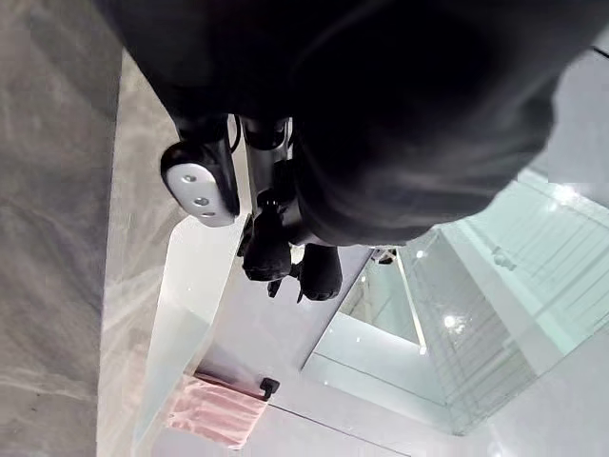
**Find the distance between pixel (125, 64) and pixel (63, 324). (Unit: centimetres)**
They're about 20.6 centimetres apart.

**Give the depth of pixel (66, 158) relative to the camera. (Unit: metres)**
Looks like 0.162 metres.

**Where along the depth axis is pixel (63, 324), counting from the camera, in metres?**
Pixel (63, 324) sits about 0.228 metres away.

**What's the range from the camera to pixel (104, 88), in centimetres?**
I'd estimate 14.3 centimetres.

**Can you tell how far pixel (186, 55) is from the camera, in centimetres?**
About 6.6 centimetres from the camera.

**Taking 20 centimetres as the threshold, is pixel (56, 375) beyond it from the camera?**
yes

